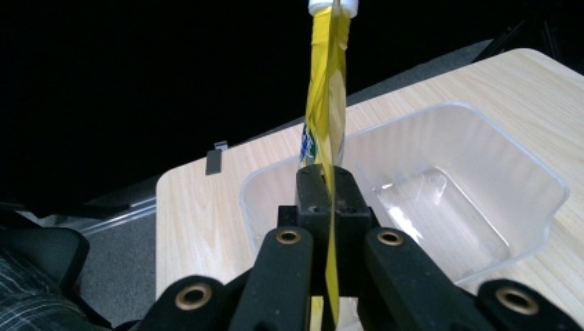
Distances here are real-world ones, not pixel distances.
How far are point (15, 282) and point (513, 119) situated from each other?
1.852 feet

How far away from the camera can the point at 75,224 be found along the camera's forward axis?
4.225 ft

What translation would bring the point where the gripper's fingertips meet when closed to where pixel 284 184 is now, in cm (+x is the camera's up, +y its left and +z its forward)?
(-1.2, 1.6, 19.0)

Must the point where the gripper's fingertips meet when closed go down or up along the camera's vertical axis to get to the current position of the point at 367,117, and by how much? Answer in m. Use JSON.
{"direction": "up", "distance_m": 0.075}

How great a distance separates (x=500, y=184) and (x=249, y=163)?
29.0 centimetres

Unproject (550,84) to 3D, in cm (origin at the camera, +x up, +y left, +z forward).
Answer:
(11.0, -35.2, 40.4)

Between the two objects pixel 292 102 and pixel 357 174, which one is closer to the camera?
pixel 357 174

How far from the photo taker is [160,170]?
109.3 cm

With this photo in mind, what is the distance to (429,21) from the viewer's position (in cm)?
104.4

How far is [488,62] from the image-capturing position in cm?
45.5

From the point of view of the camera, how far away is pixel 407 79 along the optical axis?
133.8 cm

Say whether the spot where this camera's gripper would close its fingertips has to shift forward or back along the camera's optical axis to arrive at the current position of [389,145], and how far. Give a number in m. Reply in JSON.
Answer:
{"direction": "forward", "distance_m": 0.197}

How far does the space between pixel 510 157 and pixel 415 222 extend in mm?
108

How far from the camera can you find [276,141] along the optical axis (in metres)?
0.436

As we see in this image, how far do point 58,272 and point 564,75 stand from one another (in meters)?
0.665

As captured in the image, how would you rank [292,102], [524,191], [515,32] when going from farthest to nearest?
[515,32], [292,102], [524,191]

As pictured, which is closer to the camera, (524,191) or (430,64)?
(524,191)

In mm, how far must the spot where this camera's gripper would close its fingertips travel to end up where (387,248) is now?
50

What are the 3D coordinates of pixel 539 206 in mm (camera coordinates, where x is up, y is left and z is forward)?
(-33, -202, 242)

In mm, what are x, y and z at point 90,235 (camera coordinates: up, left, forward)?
(-289, 835, 1232)

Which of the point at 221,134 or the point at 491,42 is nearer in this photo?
the point at 221,134

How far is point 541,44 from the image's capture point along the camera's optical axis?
1.106m

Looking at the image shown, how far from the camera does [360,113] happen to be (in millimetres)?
438

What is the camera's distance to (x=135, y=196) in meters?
1.273

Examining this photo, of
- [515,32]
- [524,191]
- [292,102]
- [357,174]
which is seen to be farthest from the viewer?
[515,32]

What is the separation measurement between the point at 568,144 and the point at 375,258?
1.355 feet

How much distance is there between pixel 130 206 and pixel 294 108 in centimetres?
80.5
